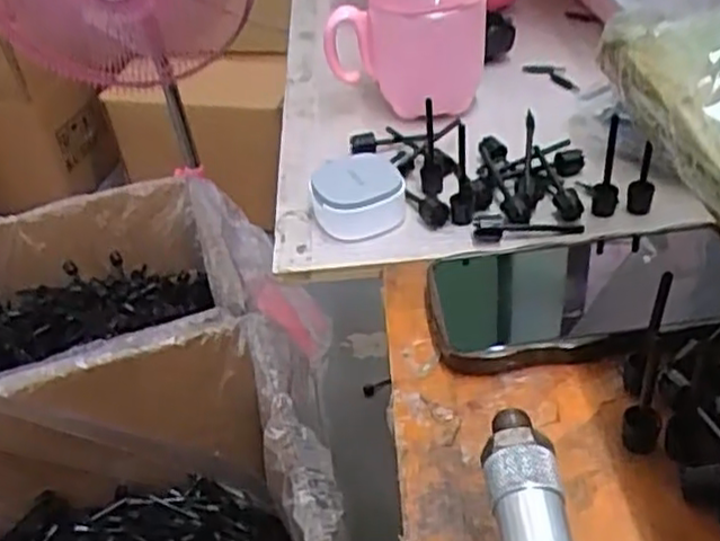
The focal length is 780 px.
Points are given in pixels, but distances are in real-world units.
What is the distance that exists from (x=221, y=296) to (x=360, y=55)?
365 mm

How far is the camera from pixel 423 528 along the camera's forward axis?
311mm

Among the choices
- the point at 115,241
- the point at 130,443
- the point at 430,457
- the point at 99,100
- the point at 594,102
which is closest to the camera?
the point at 430,457

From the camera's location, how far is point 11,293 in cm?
106.6

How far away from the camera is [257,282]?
1060mm

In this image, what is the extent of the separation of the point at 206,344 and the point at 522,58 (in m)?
0.42

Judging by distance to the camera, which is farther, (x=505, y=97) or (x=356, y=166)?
(x=505, y=97)

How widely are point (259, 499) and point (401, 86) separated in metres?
0.53

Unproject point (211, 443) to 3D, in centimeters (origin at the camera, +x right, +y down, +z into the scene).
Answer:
(-16.7, 19.4, 86.5)

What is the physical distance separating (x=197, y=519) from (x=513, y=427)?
27.76 inches

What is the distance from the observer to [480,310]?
1.804 feet

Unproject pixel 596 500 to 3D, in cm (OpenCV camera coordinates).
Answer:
(9.6, 9.4, 31.1)

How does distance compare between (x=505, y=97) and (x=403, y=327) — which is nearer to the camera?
(x=403, y=327)

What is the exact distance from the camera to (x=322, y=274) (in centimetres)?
45.4

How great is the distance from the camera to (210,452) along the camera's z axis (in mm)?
874

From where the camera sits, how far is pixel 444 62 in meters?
0.58

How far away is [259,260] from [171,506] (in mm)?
367

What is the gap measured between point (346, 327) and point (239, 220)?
1.077 ft

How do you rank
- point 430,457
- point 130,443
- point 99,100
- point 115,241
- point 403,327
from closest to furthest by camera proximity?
point 430,457, point 403,327, point 130,443, point 115,241, point 99,100

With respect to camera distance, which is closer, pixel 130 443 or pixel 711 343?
pixel 711 343

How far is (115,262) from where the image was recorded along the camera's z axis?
3.572ft

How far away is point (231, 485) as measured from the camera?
0.91 metres

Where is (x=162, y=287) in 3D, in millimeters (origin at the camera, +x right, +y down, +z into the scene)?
(-278, 25, 1098)
